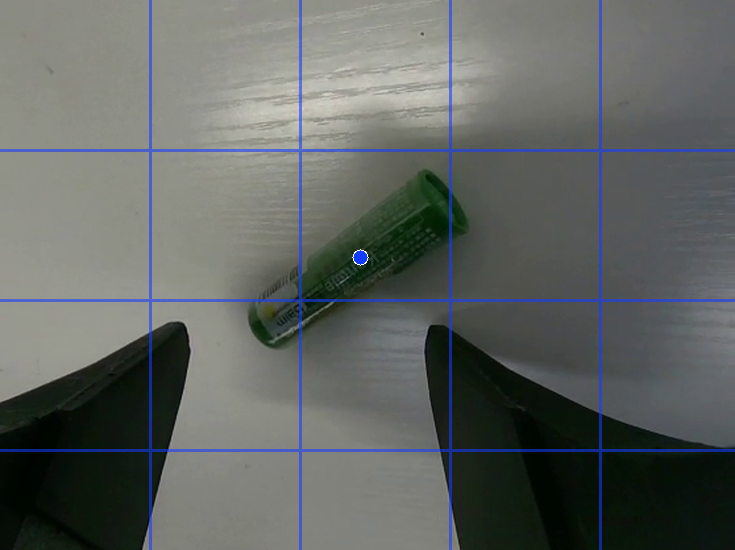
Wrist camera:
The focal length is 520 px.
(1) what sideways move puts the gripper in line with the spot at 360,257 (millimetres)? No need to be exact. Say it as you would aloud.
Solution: fifteen millimetres to the right
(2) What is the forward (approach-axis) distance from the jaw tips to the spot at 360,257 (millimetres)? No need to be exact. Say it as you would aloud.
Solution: six millimetres
